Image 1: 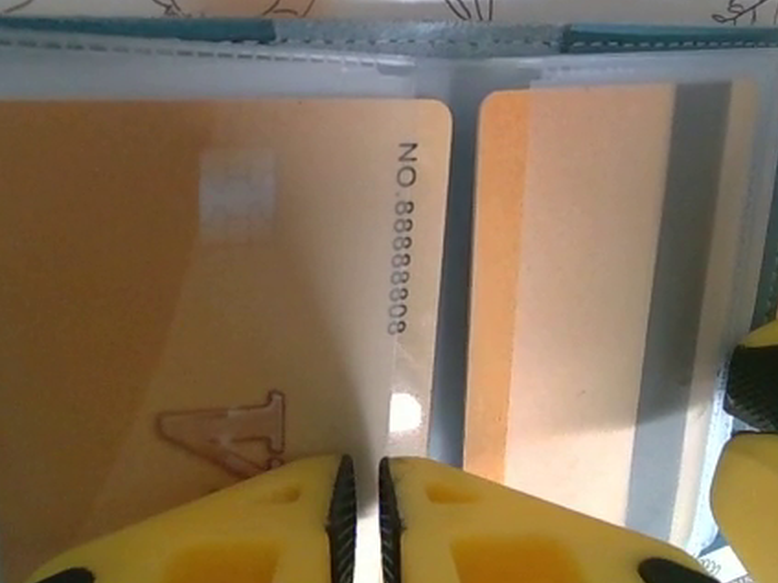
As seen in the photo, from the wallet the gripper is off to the right.
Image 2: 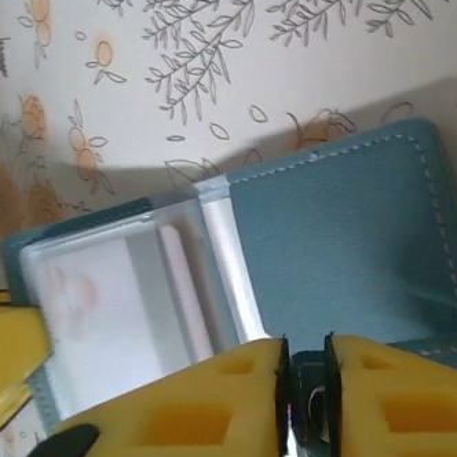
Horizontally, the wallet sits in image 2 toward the right.
